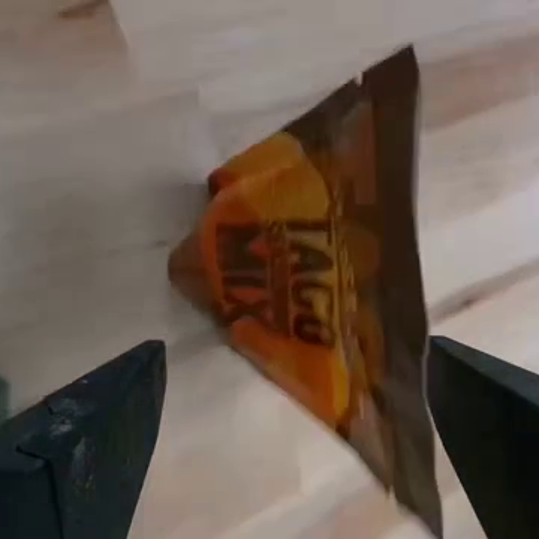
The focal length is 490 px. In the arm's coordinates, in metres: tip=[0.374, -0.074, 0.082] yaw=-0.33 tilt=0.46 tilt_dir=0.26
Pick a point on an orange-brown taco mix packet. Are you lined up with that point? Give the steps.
Orange-brown taco mix packet: at (316, 309)
Where the gripper would land: (206, 315)
Error right in the picture ≈ 0.009 m
Error up in the picture ≈ 0.010 m
Picture right, in the arm's axes = (cos(yaw), sin(yaw)) = (cos(-0.33), sin(-0.33)) = (0.946, -0.324)
Picture up, in the arm's axes = (-sin(yaw), cos(yaw)) = (0.324, 0.946)
Move = error right * picture right + error up * picture up = 0.009 * (0.946, -0.324) + 0.010 * (0.324, 0.946) = (0.012, 0.007) m
Goal = tip + move = (0.374, -0.074) + (0.012, 0.007) = (0.386, -0.067) m
Length of the move = sqrt(0.012^2 + 0.007^2) = 0.014 m
Lined up (within 0.02 m)? 0.014 < 0.02, so yes
